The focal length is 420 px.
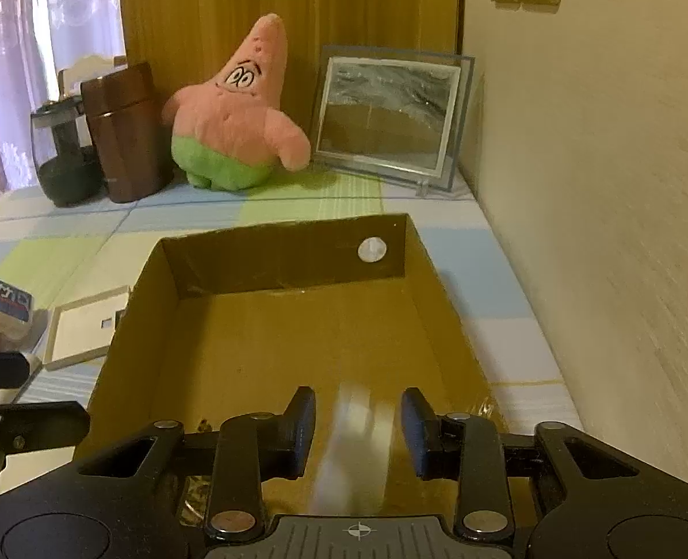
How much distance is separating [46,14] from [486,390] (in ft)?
5.95

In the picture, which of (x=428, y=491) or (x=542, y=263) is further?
(x=542, y=263)

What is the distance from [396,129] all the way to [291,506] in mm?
449

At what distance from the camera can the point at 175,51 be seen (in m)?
0.54

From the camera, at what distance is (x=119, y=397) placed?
0.23 m

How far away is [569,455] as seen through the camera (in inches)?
2.80

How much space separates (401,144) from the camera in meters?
0.52

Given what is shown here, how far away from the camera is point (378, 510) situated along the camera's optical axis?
0.21m

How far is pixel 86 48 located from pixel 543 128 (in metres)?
1.59

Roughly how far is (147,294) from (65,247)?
0.28 m

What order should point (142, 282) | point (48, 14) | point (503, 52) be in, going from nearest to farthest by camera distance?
1. point (142, 282)
2. point (503, 52)
3. point (48, 14)

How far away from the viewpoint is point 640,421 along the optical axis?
0.19 meters

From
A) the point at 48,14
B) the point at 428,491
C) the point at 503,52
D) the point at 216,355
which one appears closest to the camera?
the point at 428,491

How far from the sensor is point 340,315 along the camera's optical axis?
1.130ft

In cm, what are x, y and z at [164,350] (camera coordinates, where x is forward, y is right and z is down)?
(30.8, -13.8, 5.4)

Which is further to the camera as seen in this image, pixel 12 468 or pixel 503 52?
pixel 503 52

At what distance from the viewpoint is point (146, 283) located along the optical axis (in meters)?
0.30

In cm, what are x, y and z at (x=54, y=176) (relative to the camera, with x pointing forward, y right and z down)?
(53.5, -44.2, -16.1)

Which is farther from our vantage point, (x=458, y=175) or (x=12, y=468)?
(x=458, y=175)

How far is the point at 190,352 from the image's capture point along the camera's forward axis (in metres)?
0.32

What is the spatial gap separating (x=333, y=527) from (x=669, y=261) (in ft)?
0.68

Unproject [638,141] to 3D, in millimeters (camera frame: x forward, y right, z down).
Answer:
(189, 162, -79)

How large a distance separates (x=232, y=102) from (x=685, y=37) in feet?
1.56
